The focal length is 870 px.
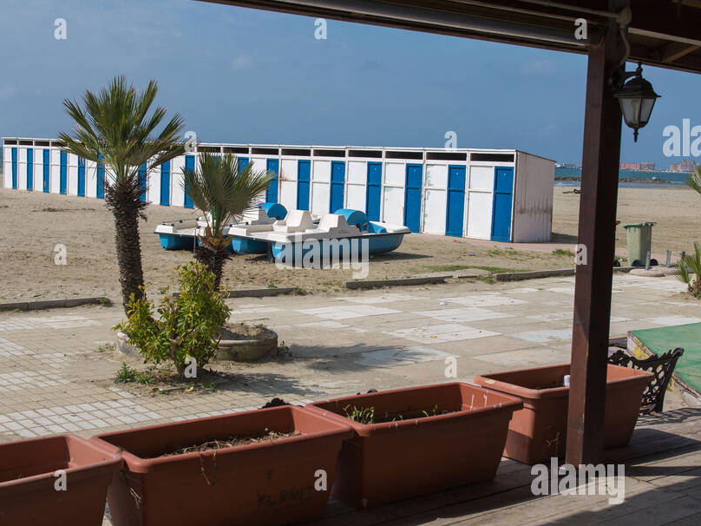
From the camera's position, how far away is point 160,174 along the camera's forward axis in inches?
1374

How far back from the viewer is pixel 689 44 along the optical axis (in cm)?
642

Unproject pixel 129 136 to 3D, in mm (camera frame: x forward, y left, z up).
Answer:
(10492, 2679, 1527)

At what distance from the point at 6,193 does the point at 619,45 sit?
41016mm

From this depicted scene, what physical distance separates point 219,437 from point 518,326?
920cm

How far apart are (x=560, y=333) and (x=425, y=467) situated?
838 cm

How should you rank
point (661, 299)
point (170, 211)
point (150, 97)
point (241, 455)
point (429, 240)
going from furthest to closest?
1. point (170, 211)
2. point (429, 240)
3. point (661, 299)
4. point (150, 97)
5. point (241, 455)

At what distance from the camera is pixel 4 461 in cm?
405

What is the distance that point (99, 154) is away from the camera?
10775 millimetres

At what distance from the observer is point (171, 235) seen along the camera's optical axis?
855 inches

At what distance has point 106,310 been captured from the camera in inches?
535

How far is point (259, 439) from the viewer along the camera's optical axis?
4729 millimetres

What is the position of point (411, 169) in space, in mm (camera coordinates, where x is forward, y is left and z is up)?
(28439, -1981, 3023)

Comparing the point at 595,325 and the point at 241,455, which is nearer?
the point at 241,455

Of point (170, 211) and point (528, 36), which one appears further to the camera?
point (170, 211)

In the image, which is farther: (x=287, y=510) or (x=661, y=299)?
(x=661, y=299)

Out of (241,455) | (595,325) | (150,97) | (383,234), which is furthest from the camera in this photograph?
(383,234)

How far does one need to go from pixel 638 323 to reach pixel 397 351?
14.7ft

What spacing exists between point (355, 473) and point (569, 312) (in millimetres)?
10704

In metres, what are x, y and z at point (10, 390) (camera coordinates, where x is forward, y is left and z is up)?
(8.67, 3.46, -1.29)

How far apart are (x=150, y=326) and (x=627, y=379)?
5342 mm

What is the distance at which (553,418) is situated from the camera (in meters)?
5.61

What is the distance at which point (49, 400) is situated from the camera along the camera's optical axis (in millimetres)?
8345
